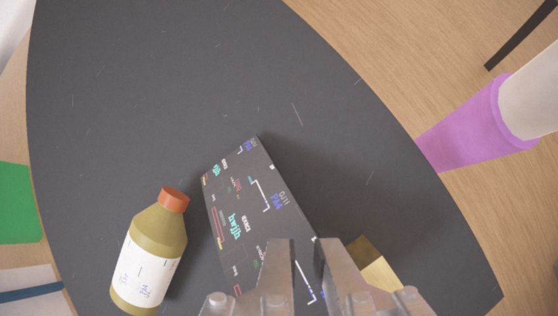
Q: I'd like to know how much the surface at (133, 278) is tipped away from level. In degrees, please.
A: roughly 16°
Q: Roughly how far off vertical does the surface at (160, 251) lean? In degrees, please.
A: roughly 44°
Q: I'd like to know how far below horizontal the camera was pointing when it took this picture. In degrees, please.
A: roughly 76°
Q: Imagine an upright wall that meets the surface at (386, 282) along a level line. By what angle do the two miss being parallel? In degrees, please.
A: roughly 90°
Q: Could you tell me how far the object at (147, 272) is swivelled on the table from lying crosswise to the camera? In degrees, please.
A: roughly 62°
